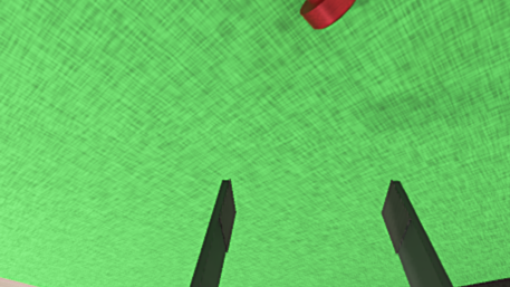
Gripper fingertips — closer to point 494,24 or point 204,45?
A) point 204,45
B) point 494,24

A) point 204,45

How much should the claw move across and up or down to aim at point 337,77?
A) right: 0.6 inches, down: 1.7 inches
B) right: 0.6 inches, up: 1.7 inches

B) right: 0.6 inches, up: 1.7 inches

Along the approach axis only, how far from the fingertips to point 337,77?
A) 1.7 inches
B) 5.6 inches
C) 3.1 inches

A) 1.7 inches

